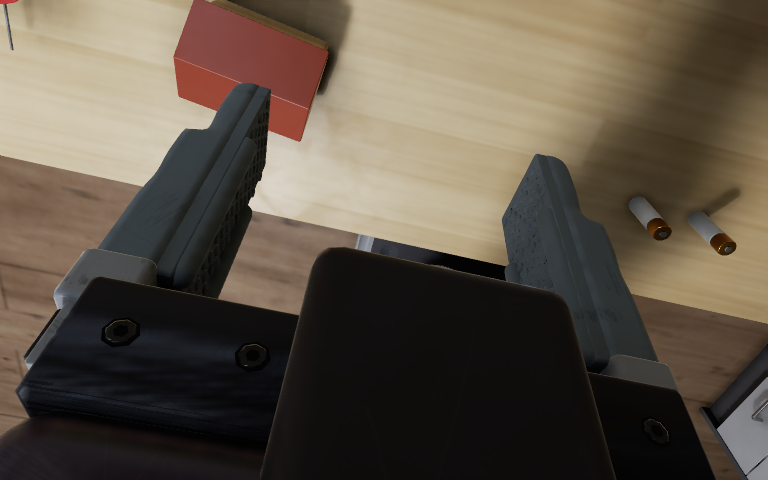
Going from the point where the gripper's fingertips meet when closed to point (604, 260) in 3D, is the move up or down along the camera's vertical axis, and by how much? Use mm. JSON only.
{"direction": "down", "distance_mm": 31}

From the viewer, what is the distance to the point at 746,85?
0.362 meters

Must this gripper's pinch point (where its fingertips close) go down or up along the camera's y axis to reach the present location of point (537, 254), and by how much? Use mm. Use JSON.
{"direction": "down", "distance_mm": 30}

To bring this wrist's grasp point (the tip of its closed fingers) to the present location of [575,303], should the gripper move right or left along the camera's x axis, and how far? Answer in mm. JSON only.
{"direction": "right", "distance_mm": 38}

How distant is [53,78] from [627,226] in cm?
48.0

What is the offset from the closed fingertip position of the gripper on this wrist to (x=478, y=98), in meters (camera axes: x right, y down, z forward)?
(0.068, -0.082, 0.217)

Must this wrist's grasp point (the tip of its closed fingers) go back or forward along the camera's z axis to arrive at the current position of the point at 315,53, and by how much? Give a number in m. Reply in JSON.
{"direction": "forward", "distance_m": 0.162}

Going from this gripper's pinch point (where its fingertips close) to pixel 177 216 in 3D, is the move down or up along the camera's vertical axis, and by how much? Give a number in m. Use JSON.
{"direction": "down", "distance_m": 0.021}

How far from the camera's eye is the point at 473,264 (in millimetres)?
1129

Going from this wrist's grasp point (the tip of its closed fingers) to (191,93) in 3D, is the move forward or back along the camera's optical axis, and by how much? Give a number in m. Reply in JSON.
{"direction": "forward", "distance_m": 0.175}

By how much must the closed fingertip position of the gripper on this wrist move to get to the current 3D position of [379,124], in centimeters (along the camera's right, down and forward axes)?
(-0.7, -6.5, 23.0)

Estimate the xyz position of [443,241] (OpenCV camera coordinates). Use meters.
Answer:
(0.054, 0.001, 0.443)

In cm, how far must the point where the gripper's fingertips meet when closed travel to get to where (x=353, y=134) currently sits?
24.4

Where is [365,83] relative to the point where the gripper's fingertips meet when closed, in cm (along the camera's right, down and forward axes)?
(-1.8, -9.2, 21.3)

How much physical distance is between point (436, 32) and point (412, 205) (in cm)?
14.0

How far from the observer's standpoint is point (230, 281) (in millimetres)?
1489

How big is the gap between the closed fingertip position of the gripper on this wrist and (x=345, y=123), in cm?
24.2

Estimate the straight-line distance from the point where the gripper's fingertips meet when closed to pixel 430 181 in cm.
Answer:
25.9

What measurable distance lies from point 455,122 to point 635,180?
15.9 centimetres

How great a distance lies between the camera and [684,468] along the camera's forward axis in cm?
7.1
